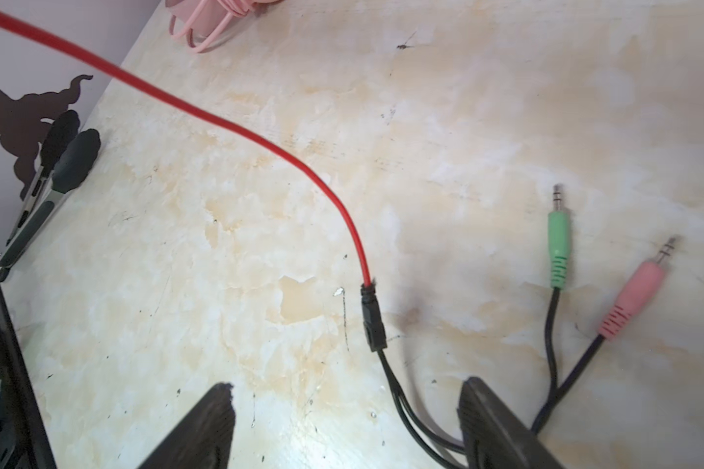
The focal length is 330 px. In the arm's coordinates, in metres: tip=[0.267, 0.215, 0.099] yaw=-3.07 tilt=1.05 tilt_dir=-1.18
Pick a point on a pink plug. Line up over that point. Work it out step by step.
Pink plug: at (641, 288)
Going straight down, the gripper lands at: (426, 397)
Error right in the image: about 0.097 m
Error up in the image: about 0.036 m
Image right, in the arm's axes = (cos(yaw), sin(yaw)) = (cos(-3.07), sin(-3.07)) = (-0.997, -0.072)
Image up, in the arm's axes = (-sin(yaw), cos(yaw)) = (0.072, -0.997)
Move = error right * image right + error up * image up = 0.097 * (-0.997, -0.072) + 0.036 * (0.072, -0.997) = (-0.094, -0.043) m
Goal = tip + move = (0.267, 0.215) + (-0.094, -0.043) = (0.173, 0.172) m
Length of the move = sqrt((-0.094)^2 + (-0.043)^2) = 0.103 m
Lined up to begin with (within 0.02 m)? 0.103 >= 0.02, so no
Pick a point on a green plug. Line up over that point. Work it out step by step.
Green plug: at (560, 234)
Going straight down, the gripper lands at: (426, 397)
Error right in the image: about 0.075 m
Error up in the image: about 0.063 m
Image right, in the arm's axes = (cos(yaw), sin(yaw)) = (cos(-3.07), sin(-3.07)) = (-0.997, -0.072)
Image up, in the arm's axes = (-sin(yaw), cos(yaw)) = (0.072, -0.997)
Move = error right * image right + error up * image up = 0.075 * (-0.997, -0.072) + 0.063 * (0.072, -0.997) = (-0.070, -0.068) m
Goal = tip + move = (0.267, 0.215) + (-0.070, -0.068) = (0.197, 0.147) m
Length of the move = sqrt((-0.070)^2 + (-0.068)^2) = 0.098 m
Lined up to begin with (within 0.02 m)? 0.098 >= 0.02, so no
